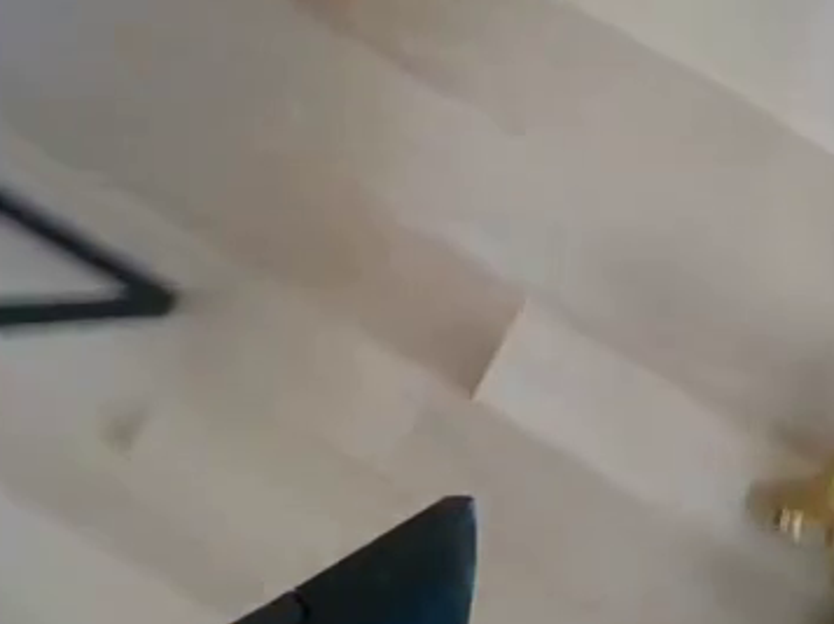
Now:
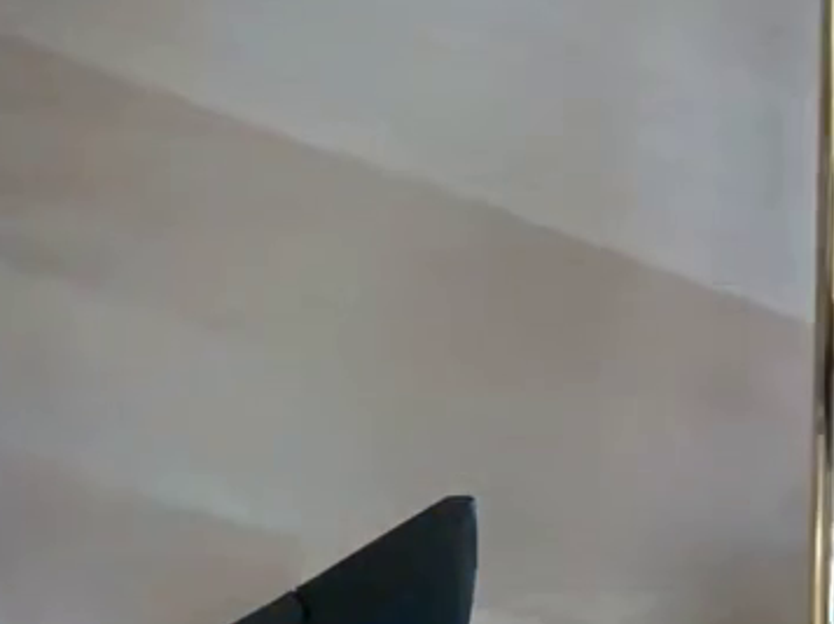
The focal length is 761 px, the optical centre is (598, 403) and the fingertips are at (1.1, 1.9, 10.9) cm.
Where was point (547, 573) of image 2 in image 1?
[686, 344]
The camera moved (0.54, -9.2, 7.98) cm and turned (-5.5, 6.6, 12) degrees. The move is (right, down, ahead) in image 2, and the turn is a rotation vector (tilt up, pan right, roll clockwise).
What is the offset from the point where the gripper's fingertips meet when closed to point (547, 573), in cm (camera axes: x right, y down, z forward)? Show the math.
Same point in image 1: (686, 344)
Lens distortion: small
Corrected for the turn = (686, 344) rotated by (5.5, -6.6, -12) degrees = (577, 263)
Disparity in y = 263 - 573 = -310 px
Pixels from centre = 263 - 403 = -140 px
Depth = (focal length * move down - pixels from centre * move ahead) / disparity = (761 * (-9.2) - (-140) * 7.98) / (-310) = (-7001.2 - (-1117.2)) / (-310) = -5884 / (-310) = 19.0 cm
Right of the camera = (x - centre x) * depth / focal length = (547 - 598) * 19.0 / 761 = -1.3 cm
Down from the camera = (y - centre y) * depth / focal length = (573 - 403) * 19.0 / 761 = 4.2 cm
From the fingertips = (right, down, depth) - fingertips = (-1.3, 4.2, 19.0) - (1.1, 1.9, 10.9) = (-2.4, 2.3, 8.1) cm
Would closing now pinch that exact spot? no
